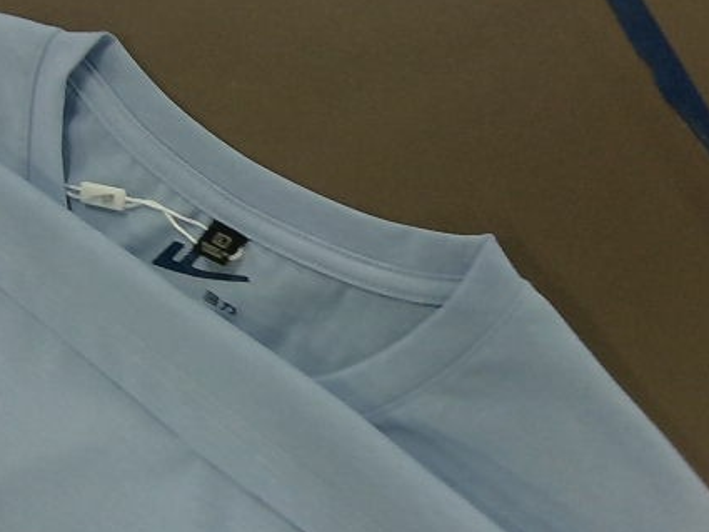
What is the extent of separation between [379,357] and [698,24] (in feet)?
0.492

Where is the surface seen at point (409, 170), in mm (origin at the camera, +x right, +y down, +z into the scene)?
(19, -33, 269)

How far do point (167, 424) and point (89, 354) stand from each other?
1.58 inches

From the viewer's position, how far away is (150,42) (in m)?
0.281

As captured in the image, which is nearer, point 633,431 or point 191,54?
point 633,431

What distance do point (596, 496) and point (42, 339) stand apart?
0.204 metres

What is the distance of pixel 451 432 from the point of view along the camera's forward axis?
26.9 centimetres

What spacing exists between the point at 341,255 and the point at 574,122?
9.0cm

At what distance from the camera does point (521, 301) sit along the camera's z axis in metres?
0.262

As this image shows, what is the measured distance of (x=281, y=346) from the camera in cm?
27.8

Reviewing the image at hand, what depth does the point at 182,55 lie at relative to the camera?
0.279 metres

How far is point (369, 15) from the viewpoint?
0.880ft

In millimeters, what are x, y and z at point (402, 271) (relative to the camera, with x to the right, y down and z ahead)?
(17, 2, 270)

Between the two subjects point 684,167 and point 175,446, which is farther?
point 175,446

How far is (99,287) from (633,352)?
0.612 ft

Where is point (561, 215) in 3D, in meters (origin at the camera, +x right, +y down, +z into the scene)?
(0.068, -0.017, 0.262)

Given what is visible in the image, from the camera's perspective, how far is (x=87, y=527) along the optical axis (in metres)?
0.287

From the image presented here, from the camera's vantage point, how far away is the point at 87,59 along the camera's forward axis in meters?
0.284

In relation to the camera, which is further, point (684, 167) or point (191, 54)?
point (191, 54)

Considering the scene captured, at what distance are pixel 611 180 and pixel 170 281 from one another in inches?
6.17

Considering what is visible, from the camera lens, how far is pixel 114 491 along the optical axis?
286 millimetres
